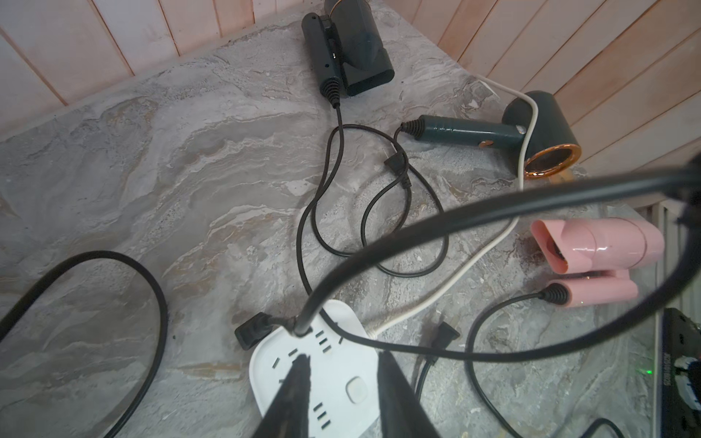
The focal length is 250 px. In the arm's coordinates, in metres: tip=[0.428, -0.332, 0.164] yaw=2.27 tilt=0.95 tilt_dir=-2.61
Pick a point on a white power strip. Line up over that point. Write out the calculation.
White power strip: at (338, 383)
Spot straight below the gripper: (308, 357)
Offset right in the picture ≈ 0.022 m
Offset up in the picture ≈ -0.017 m
Picture right, in the arm's axes = (cos(yaw), sin(yaw)) = (cos(2.27), sin(2.27)) = (-0.644, 0.765)
Picture up, in the arm's axes = (-sin(yaw), cos(yaw)) = (-0.765, -0.644)
Move = offset right × picture right + offset up × picture up = 0.022 × (-0.644, 0.765) + (-0.017) × (-0.765, -0.644) = (-0.001, 0.028) m
Goal = tip + move = (0.428, -0.332) + (-0.001, 0.028) = (0.427, -0.304) m
Distance to move = √((-0.001)² + 0.028²) = 0.028 m
Lined up before the move (within 0.02 m)? 0.028 ≥ 0.02, so no
